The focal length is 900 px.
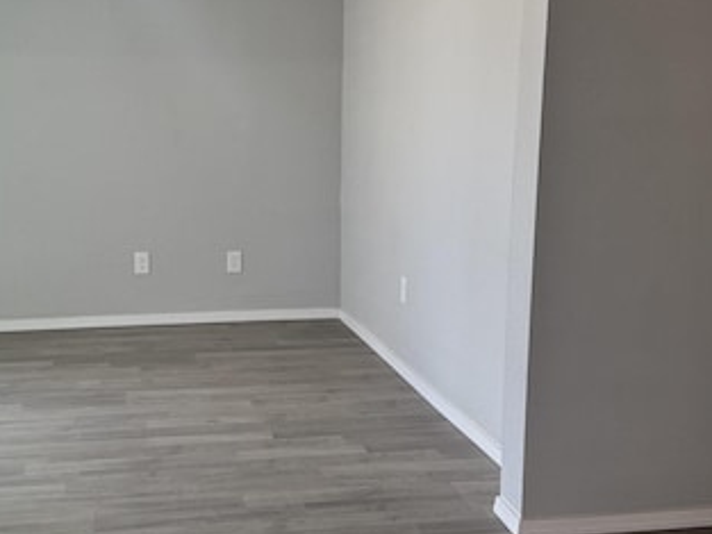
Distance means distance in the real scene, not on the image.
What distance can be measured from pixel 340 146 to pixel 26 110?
1.90 meters

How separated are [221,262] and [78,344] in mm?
1029

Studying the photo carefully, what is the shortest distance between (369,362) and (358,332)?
55 cm

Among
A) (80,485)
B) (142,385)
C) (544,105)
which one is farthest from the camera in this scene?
(142,385)

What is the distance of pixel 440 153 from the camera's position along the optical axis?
410 cm

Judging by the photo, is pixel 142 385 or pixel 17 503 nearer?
pixel 17 503

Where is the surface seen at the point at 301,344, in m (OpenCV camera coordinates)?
(-0.32, 0.44, 5.16)

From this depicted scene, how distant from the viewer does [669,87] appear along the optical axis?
2.79 metres

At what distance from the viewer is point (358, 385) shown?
14.6 feet

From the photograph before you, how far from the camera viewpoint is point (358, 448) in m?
3.65

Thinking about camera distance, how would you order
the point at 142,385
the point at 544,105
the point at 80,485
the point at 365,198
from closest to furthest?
the point at 544,105 → the point at 80,485 → the point at 142,385 → the point at 365,198

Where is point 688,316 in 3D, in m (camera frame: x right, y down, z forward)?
(1.06, 0.16, 2.94)

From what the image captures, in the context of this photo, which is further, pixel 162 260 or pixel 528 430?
pixel 162 260

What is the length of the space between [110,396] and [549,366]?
2.18 metres

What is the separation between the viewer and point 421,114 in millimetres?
4305

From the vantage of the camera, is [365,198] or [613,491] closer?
[613,491]

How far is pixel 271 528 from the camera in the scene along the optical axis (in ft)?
9.66

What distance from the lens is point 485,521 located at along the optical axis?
3.07 metres

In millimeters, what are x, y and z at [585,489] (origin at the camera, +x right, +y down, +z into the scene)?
(740, 720, 2975)

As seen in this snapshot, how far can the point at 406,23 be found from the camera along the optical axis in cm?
448

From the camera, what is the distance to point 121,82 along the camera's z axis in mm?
5212

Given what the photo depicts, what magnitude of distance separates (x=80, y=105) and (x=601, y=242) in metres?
3.45

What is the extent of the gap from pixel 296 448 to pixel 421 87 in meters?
1.82
